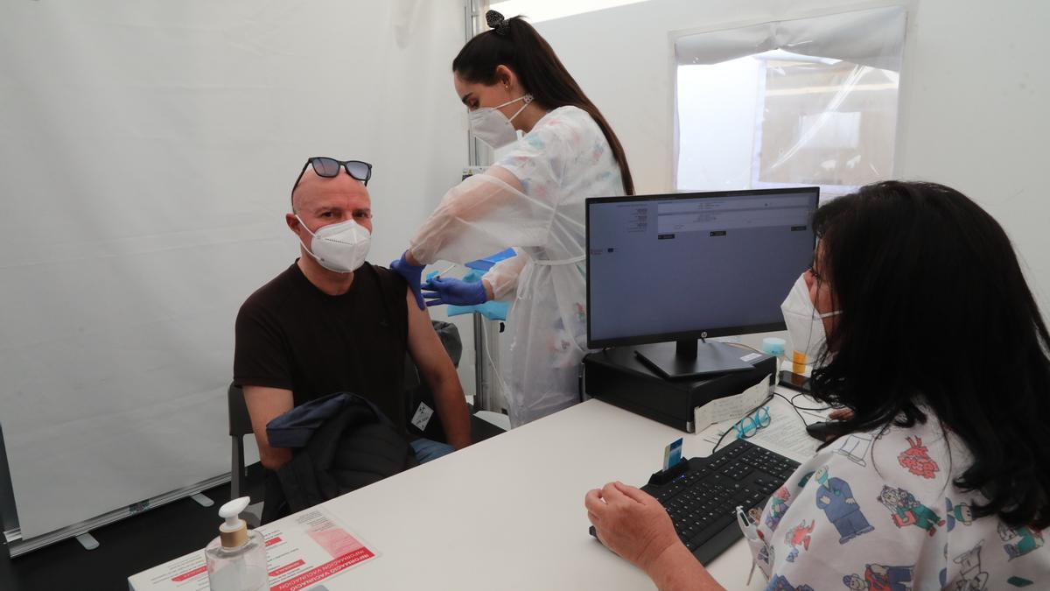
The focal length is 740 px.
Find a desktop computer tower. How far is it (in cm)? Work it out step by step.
Position in the image: (661, 391)
Opposite edges: (584, 383), (771, 387)
Apparent size = √((771 − 584)² + (387 − 383)²) = 187 px
True size ≈ 39.4 cm
Distance = focal length × true size / apparent size = 740 × 39.4 / 187 = 155.9 cm
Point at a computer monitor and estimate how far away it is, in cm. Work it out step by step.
Position in the image: (694, 271)
Opposite edges: (587, 309), (812, 229)
Apparent size = √((812 − 587)² + (309 − 229)²) = 239 px
True size ≈ 49.3 cm
Distance = focal length × true size / apparent size = 740 × 49.3 / 239 = 152.6 cm
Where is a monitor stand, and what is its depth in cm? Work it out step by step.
Position in the image: (692, 359)
Opposite edges: (635, 355), (752, 366)
Apparent size = √((752 − 635)² + (366 − 355)²) = 118 px
True size ≈ 25.7 cm
Distance = focal length × true size / apparent size = 740 × 25.7 / 118 = 161.2 cm
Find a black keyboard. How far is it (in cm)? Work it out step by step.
Position in the image: (720, 495)
Opposite edges: (592, 534), (779, 454)
Apparent size = √((779 − 592)² + (534 − 454)²) = 203 px
True size ≈ 33.4 cm
Distance = focal length × true size / apparent size = 740 × 33.4 / 203 = 121.8 cm
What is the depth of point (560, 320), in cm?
174.9
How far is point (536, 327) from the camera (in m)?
1.768
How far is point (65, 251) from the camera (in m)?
2.123
